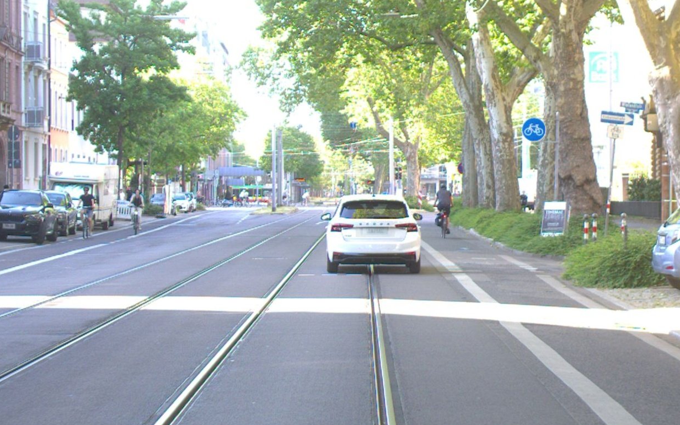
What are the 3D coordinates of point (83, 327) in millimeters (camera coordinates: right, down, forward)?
(-2787, 1242, 20558)

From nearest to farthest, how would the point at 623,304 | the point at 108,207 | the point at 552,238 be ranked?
the point at 623,304, the point at 552,238, the point at 108,207

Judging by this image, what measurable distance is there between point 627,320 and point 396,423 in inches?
447

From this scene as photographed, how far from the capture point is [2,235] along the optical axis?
52.0 meters

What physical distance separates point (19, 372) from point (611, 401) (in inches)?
196

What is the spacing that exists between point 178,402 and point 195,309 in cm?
1033

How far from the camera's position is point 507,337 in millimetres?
19903

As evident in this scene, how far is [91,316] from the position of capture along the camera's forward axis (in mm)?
22511

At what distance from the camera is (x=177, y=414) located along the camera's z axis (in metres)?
12.9

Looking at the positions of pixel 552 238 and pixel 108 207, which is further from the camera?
pixel 108 207

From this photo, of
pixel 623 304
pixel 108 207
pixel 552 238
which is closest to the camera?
pixel 623 304

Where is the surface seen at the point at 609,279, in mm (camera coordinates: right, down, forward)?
(4438, 1105, 31080)

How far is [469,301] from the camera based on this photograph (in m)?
26.0

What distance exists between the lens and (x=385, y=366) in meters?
16.2

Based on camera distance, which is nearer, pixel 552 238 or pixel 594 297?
pixel 594 297

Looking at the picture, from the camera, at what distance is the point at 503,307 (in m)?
24.9

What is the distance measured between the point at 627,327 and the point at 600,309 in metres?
2.66

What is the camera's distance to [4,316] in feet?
74.6

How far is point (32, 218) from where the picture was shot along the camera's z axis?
60.4m

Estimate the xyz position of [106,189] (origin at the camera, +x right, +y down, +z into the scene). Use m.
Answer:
(-8.21, -0.81, 66.50)

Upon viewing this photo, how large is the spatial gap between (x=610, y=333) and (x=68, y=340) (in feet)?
20.7

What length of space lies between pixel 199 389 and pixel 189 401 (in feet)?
2.64
